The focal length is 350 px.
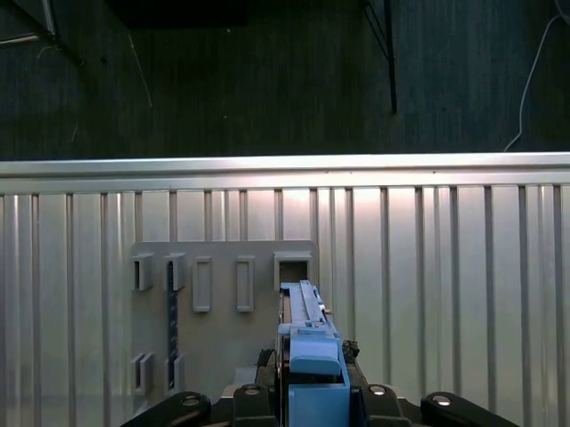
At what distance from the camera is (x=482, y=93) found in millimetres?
1245

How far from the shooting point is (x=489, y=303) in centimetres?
39.4

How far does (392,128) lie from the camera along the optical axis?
4.045ft

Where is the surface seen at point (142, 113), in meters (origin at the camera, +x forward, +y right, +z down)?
(1.223, -0.500, -0.364)

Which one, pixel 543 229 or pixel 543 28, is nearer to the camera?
pixel 543 229

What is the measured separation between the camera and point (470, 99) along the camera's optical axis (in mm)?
1243

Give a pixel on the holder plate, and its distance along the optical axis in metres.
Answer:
(223, 294), 0.384 metres

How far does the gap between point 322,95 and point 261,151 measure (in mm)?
292

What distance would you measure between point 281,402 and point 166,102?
4.147 ft

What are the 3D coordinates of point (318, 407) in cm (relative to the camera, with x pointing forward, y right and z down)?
(11.6, 1.1, 6.3)

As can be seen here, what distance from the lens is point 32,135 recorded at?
4.013 feet

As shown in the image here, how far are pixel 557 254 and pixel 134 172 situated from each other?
0.49 metres

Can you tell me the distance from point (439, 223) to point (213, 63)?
108.2 cm

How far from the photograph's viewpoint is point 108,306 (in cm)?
39.2

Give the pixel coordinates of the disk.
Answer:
(307,342)

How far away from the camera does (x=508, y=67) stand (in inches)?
49.22

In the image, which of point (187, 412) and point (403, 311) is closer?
point (187, 412)

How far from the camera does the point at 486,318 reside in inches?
15.50
